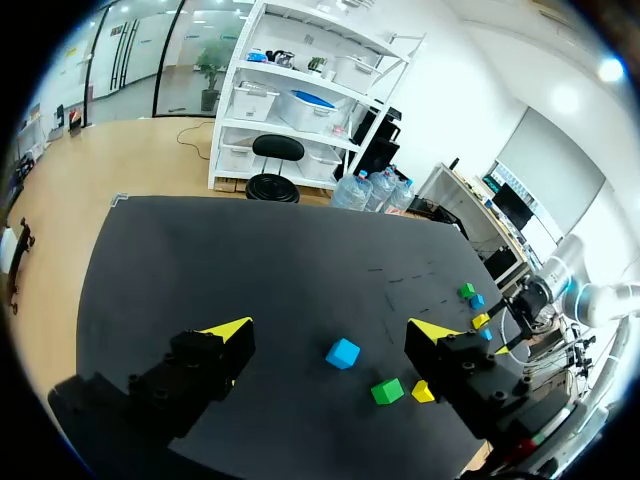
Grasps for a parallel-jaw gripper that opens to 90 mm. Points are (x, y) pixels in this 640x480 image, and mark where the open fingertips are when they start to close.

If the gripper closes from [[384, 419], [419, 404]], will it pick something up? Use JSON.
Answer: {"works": false, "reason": "misses"}

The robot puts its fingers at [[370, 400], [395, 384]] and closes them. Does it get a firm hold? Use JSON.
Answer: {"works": true}

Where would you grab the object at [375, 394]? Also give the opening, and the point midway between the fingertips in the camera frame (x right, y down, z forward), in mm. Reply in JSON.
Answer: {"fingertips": [[362, 395], [402, 385]], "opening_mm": 76, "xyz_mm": [79, 214, 247]}

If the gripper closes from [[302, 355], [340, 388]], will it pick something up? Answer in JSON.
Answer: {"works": false, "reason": "misses"}

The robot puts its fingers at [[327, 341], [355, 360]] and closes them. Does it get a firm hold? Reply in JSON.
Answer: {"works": true}

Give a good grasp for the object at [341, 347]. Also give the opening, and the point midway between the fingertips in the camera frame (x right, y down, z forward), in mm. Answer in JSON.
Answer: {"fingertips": [[322, 345], [354, 365]], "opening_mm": 54, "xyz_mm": [13, 155, 264]}

